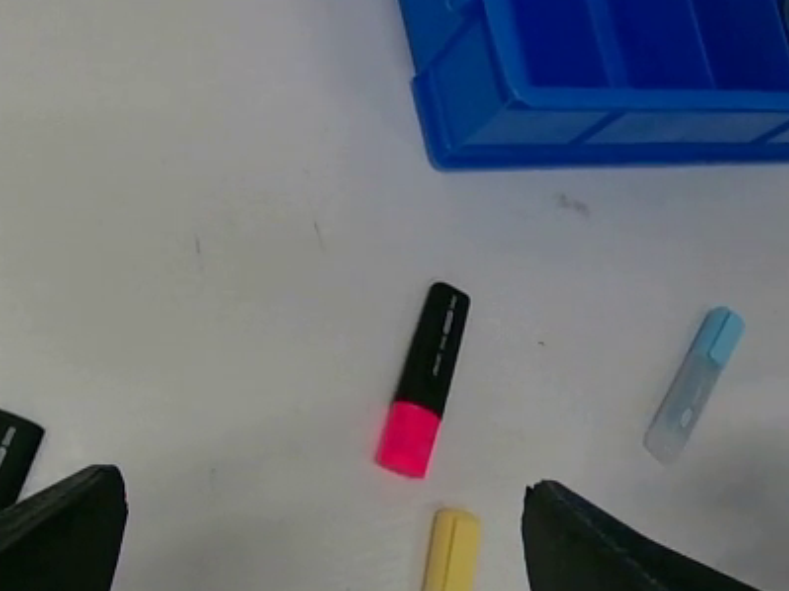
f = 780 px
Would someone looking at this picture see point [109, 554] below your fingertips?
yes
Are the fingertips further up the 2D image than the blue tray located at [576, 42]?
no
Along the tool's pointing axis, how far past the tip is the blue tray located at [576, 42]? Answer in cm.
35
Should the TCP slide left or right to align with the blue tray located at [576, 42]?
right
